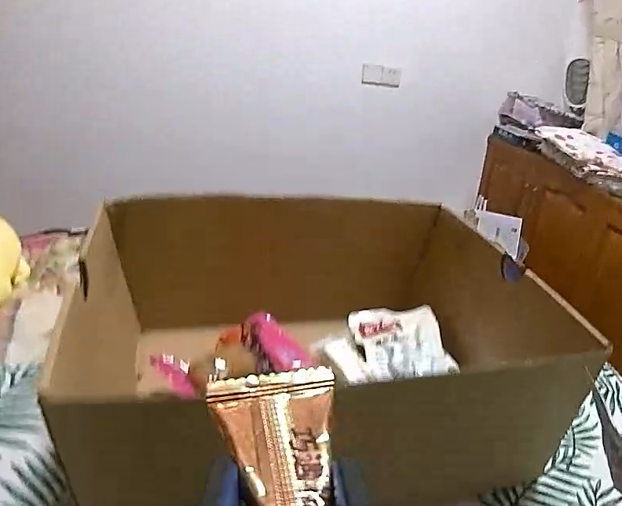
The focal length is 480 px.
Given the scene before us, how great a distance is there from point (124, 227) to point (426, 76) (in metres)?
1.951

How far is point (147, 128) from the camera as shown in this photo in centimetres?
185.8

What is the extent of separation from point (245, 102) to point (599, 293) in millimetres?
1554

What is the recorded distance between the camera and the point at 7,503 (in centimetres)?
23.1

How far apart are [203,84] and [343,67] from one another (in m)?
0.577

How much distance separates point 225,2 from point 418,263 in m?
1.661

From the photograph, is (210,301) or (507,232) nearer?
(210,301)

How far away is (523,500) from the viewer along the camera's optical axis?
28.6 cm

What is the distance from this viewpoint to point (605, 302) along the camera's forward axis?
150.7 cm

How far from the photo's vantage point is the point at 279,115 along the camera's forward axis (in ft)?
6.482

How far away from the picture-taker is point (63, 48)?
1.613 metres

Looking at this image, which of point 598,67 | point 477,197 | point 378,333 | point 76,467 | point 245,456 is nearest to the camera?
point 245,456

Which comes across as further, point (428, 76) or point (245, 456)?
point (428, 76)

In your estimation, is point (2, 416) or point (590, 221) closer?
point (2, 416)

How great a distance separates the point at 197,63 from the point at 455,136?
3.953 feet

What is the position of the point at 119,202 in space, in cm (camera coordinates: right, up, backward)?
(-15.5, 4.6, -37.3)

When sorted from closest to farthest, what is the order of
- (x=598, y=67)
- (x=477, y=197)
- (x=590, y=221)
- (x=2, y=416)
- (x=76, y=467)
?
(x=76, y=467)
(x=2, y=416)
(x=590, y=221)
(x=598, y=67)
(x=477, y=197)

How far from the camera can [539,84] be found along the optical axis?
2.152 meters

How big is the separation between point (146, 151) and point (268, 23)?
0.721 metres

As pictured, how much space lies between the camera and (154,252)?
0.396 m

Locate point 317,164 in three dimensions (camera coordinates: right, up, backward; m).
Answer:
(0.031, 0.394, -2.119)

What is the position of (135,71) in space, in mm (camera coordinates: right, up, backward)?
(-676, 751, -1743)

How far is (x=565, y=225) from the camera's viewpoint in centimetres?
173.1
